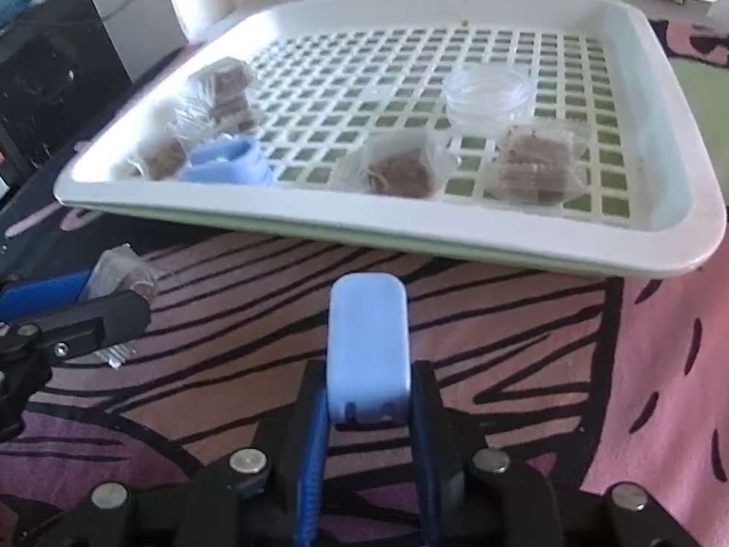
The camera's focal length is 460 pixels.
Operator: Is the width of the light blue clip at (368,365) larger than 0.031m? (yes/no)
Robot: no
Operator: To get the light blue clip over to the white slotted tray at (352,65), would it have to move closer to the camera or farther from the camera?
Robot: farther
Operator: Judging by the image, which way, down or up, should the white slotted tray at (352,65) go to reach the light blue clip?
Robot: down
